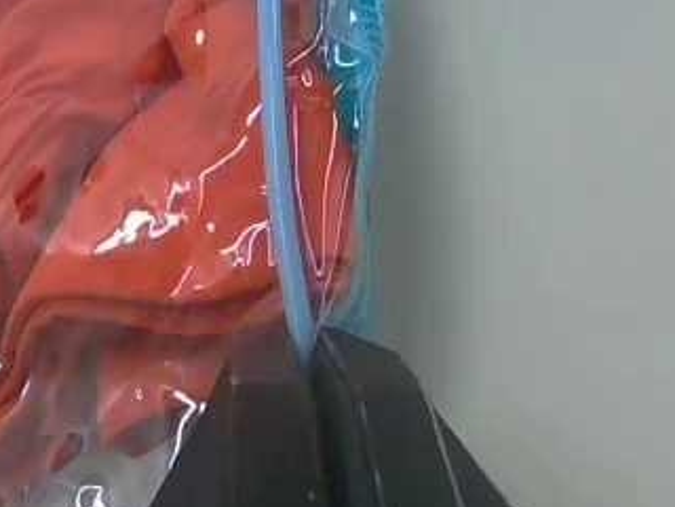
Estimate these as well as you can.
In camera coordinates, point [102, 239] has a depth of 111 mm.
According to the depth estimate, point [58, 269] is 111 mm from the camera.
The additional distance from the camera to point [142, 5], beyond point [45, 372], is 22 mm.
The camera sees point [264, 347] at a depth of 84 mm.
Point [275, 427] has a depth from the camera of 69 mm.
